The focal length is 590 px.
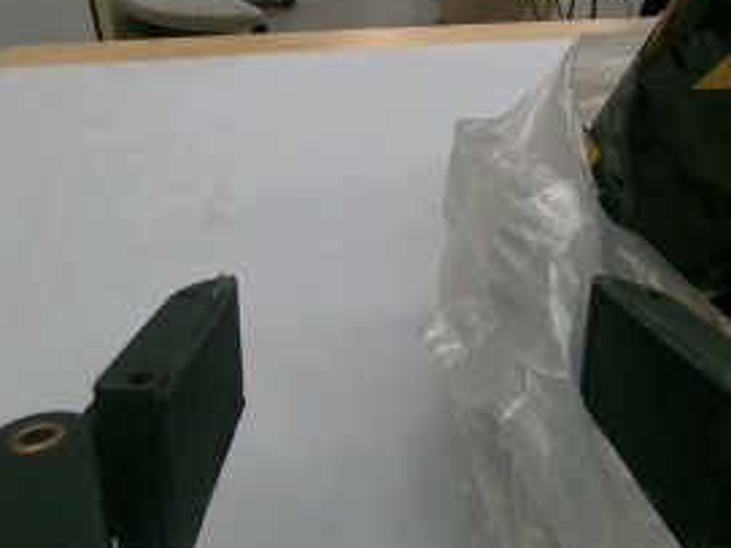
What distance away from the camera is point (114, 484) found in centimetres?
6.8

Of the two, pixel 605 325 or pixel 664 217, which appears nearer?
pixel 605 325

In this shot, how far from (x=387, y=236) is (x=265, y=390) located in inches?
4.18

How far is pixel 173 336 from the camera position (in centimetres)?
8.0

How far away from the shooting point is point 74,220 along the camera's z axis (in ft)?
0.896

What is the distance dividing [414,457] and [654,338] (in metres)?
0.135

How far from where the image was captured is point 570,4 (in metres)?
1.674

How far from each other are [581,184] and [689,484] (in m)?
0.075

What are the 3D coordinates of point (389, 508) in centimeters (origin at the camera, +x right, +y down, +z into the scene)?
(0.8, 7.6, 18.8)

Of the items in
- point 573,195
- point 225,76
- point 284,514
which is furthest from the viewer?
point 225,76

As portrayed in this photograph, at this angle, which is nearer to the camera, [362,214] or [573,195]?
[573,195]

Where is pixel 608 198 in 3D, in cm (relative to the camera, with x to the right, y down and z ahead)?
(6.3, -2.0, 15.4)

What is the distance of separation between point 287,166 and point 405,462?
18.3 cm

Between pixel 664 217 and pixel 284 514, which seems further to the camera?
pixel 284 514

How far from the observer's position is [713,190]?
0.442ft

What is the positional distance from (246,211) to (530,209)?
18.0cm

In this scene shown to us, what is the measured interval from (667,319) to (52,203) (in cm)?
28.0

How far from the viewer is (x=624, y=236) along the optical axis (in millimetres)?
150

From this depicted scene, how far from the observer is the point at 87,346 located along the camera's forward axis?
221 mm

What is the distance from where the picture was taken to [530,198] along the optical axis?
14.0 cm

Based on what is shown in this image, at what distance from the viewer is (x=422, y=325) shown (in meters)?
0.245

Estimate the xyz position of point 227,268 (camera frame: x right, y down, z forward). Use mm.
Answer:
(-61, -2, 259)

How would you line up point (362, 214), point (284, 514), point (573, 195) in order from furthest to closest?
point (362, 214)
point (284, 514)
point (573, 195)
